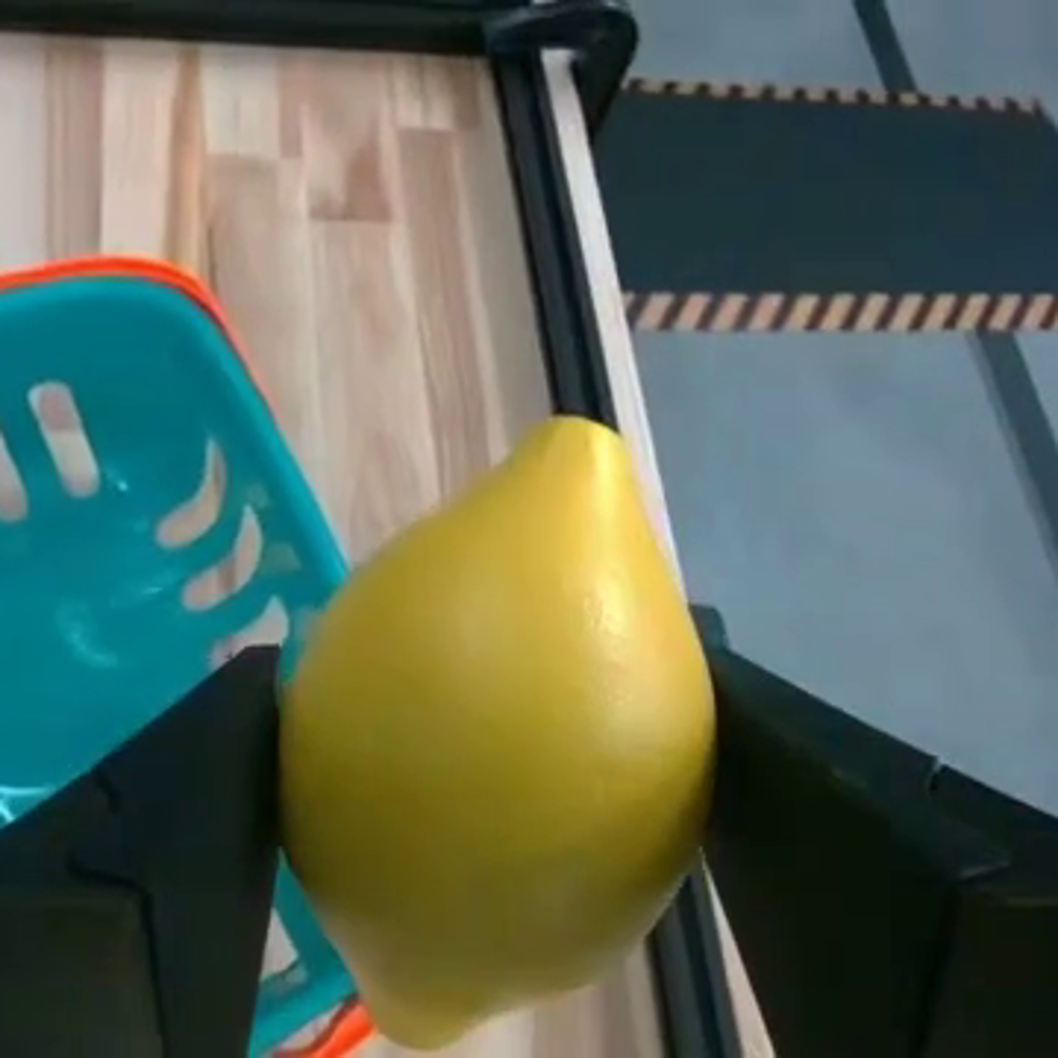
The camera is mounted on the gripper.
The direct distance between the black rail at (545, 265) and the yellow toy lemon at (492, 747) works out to 0.37 m.
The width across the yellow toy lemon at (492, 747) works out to 0.04 m.
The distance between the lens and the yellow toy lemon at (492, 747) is 0.08 m.
